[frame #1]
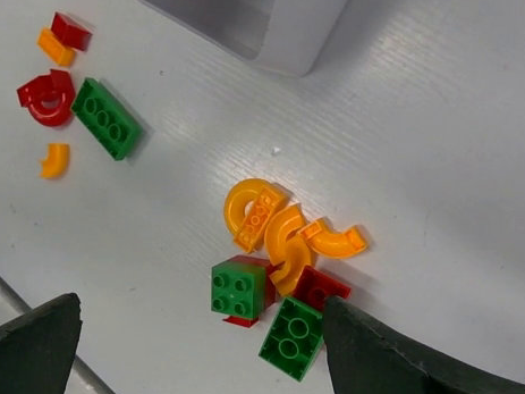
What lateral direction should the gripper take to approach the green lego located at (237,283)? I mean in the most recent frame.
right
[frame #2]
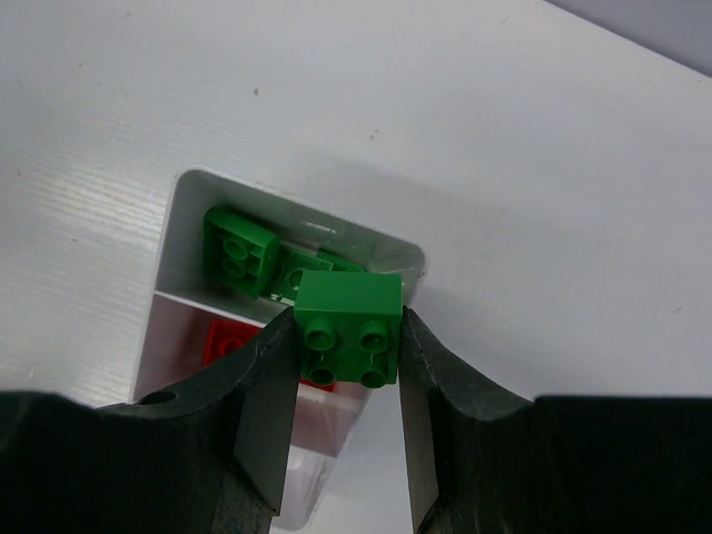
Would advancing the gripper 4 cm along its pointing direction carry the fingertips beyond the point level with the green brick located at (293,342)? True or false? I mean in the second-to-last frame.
false
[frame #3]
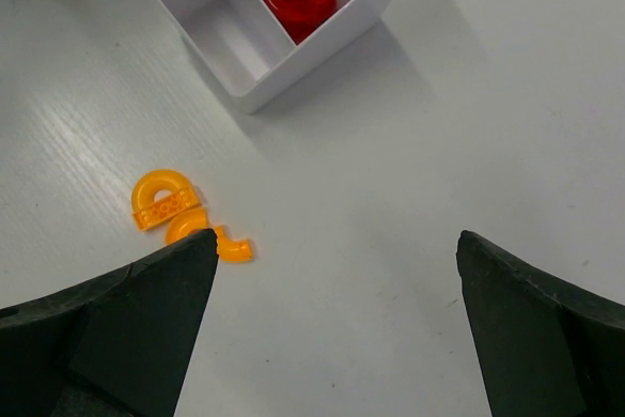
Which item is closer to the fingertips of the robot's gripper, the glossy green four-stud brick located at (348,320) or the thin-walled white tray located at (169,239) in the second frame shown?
glossy green four-stud brick
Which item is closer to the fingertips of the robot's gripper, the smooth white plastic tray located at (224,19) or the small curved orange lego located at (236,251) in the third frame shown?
small curved orange lego
